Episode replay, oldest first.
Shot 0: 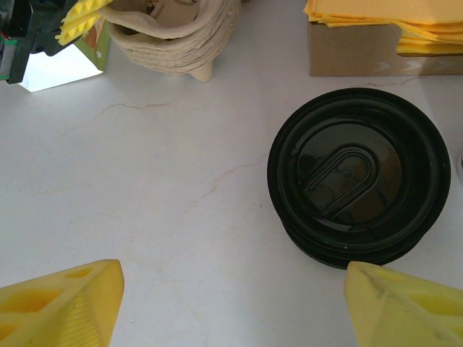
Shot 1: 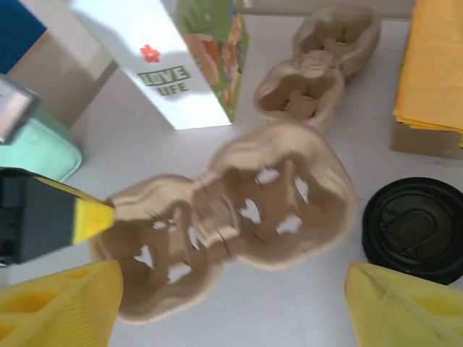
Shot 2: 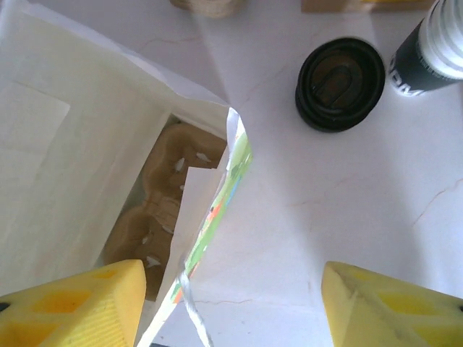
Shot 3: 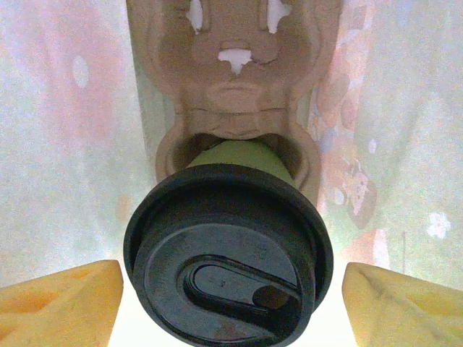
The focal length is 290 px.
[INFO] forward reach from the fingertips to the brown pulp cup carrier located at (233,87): 104 mm
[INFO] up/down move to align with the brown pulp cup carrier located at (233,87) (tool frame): Up 42 mm
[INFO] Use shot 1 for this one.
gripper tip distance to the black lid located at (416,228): 242 mm
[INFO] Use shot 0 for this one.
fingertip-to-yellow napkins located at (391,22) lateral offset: Right 106 mm
